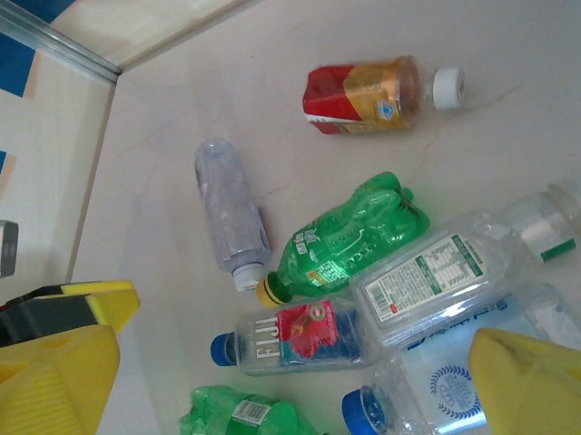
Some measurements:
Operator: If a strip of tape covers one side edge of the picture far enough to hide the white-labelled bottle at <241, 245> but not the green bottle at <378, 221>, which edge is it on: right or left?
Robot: left
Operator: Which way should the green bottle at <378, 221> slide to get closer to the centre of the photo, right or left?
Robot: left
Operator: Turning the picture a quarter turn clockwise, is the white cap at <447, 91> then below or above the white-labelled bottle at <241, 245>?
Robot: below
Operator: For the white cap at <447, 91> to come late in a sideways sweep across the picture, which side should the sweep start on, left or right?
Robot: left
